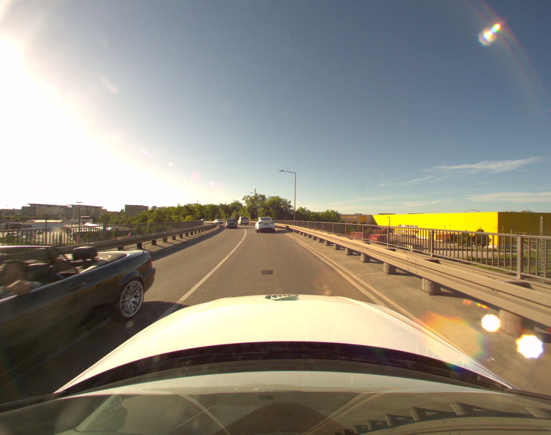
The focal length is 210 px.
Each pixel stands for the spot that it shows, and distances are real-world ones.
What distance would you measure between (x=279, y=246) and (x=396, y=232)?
549cm

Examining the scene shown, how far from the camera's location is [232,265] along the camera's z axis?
6683 millimetres

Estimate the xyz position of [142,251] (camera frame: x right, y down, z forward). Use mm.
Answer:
(-2585, 652, 3895)

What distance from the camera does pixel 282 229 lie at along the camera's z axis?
2494 centimetres

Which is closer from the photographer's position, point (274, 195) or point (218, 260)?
point (218, 260)

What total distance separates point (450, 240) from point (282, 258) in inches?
213

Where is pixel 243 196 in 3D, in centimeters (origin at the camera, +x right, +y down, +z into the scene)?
(-1249, -678, 7204)

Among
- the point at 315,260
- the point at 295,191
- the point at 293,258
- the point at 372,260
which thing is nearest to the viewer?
the point at 372,260

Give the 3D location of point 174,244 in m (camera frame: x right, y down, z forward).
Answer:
(-6.26, 1.65, 12.30)

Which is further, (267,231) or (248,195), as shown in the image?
(248,195)

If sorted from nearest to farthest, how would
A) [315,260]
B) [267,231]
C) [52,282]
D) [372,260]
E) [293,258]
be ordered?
[52,282]
[372,260]
[315,260]
[293,258]
[267,231]

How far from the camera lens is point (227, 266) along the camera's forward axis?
6.59m

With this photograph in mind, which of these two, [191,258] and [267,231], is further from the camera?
[267,231]

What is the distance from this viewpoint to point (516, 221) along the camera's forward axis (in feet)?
249

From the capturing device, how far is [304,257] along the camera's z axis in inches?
304

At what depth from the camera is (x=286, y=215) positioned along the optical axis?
5963cm

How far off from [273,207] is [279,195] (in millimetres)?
3880

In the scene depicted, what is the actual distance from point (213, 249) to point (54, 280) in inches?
331

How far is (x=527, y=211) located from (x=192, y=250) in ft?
382

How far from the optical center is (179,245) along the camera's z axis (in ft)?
39.1

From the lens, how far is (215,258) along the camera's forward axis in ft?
26.2

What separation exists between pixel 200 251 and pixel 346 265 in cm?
666

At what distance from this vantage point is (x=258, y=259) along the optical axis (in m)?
7.44
